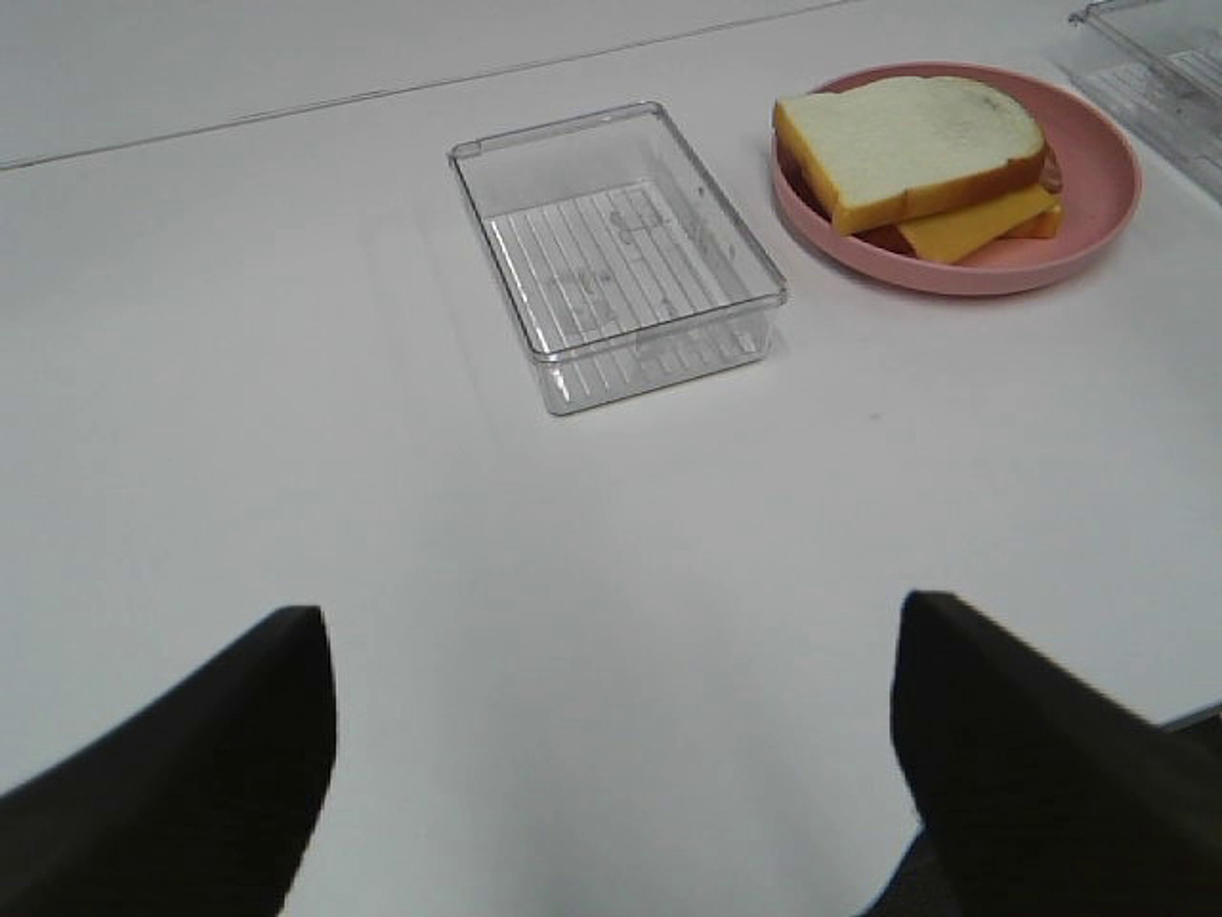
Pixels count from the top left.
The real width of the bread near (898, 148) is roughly 5.2 in.
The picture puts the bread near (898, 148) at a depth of 21.0 in.
